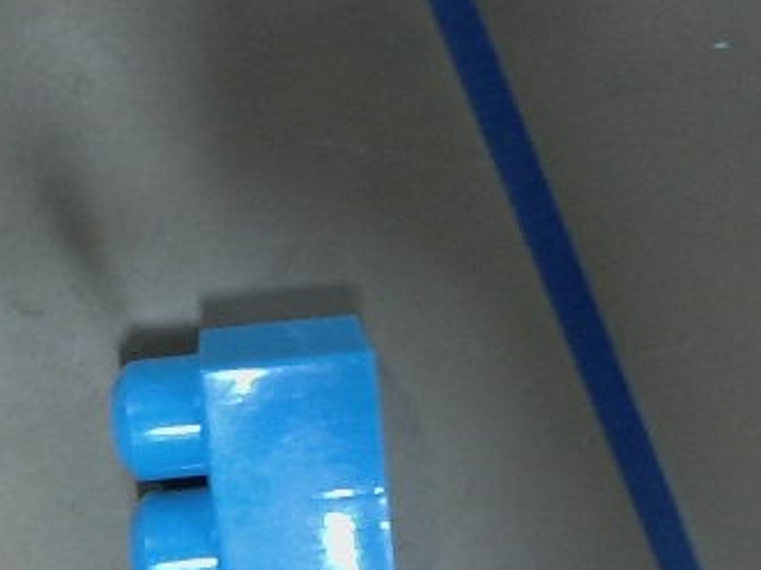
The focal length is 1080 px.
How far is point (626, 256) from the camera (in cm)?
25.2
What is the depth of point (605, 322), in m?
0.255
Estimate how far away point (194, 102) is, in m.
0.239
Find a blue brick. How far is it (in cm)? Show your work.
Location: (265, 561)
Endpoints: (133, 557), (389, 534)
Size in the image = √((389 − 133)² + (557 − 534)²) = 257 px
True size ≈ 5.9 cm
Depth = focal length × true size ÷ size in the image = 1080 × 5.9 ÷ 257 = 24.8 cm
